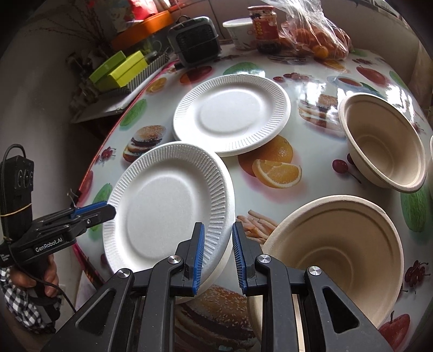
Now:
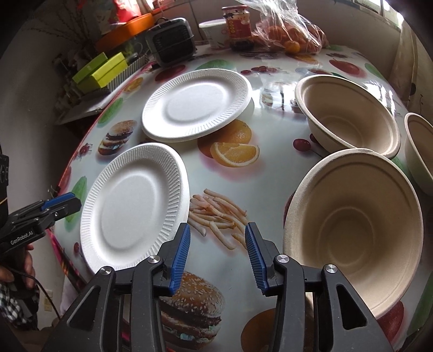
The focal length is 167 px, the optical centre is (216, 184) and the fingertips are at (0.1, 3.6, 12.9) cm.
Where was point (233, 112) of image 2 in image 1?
[274, 127]
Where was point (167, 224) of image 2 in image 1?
[211, 236]
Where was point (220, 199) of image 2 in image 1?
[265, 221]
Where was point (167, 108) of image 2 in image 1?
[201, 116]
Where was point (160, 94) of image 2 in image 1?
[191, 99]
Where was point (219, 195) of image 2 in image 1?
[264, 217]
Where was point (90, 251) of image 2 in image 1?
[116, 258]
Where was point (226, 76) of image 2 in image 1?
[261, 84]
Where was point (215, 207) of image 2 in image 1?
[260, 229]
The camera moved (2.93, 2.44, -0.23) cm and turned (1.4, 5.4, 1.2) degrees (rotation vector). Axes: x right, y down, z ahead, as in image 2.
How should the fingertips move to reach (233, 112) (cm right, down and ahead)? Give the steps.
Match in image 1: (274, 127)
Lens distortion: too large to triangulate
Depth ≈ 19.3 cm
Right of the camera ≈ 2.1 cm
Down from the camera ≈ -8.9 cm
Offset = (right, down, depth) - fingertips = (2.1, -8.9, 19.3) - (0.1, 3.6, 12.9) = (2.0, -12.5, 6.4) cm
Between the fingers? no
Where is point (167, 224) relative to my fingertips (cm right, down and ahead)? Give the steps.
Match in image 1: (211, 236)
Lens distortion: too large to triangulate
Depth ≈ 14.4 cm
Right of the camera ≈ -4.5 cm
Down from the camera ≈ 3.7 cm
Offset = (right, down, depth) - fingertips = (-4.5, 3.7, 14.4) - (0.1, 3.6, 12.9) = (-4.6, 0.1, 1.5) cm
Between the fingers? maybe
